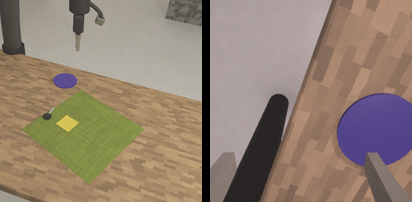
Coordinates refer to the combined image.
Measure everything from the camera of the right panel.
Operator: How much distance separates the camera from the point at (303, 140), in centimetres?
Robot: 22.8 centimetres.
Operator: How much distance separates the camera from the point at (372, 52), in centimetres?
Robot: 19.7 centimetres.
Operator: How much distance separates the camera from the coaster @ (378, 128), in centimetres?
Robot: 22.1 centimetres.
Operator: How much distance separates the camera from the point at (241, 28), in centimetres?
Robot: 83.0 centimetres.
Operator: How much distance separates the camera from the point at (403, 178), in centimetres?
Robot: 25.0 centimetres.
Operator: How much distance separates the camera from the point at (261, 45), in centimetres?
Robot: 85.4 centimetres.
